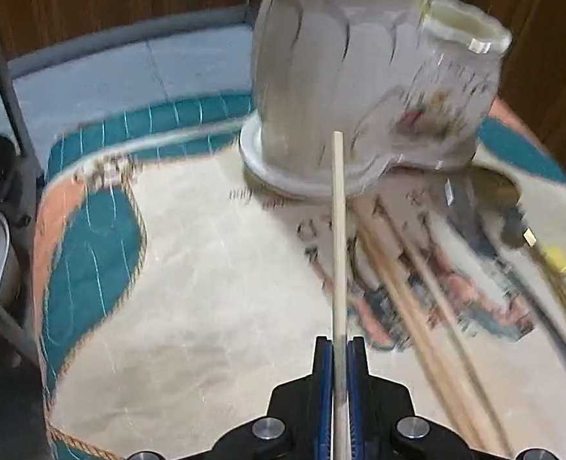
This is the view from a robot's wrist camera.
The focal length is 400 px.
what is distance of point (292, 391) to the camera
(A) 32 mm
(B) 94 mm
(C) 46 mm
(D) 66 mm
B
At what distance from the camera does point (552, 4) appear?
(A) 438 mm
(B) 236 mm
A
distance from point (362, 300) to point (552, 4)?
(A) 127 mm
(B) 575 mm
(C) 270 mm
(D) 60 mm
B
